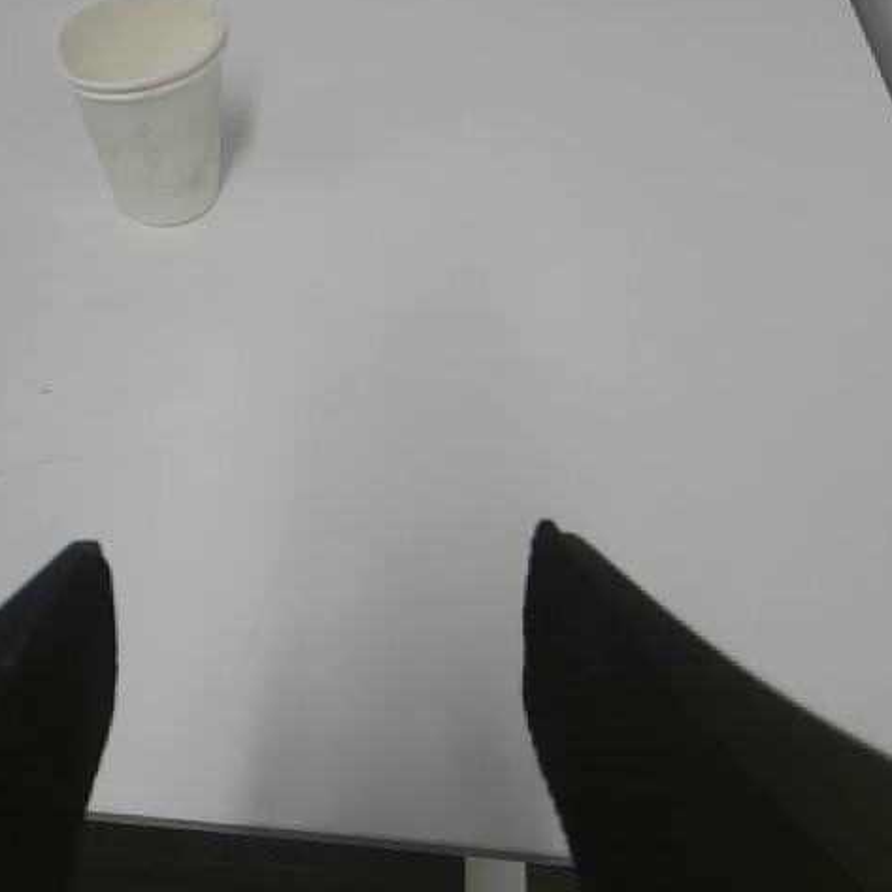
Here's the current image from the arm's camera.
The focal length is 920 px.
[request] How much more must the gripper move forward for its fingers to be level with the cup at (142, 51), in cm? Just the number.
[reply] 37
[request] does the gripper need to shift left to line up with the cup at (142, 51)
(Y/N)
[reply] Y
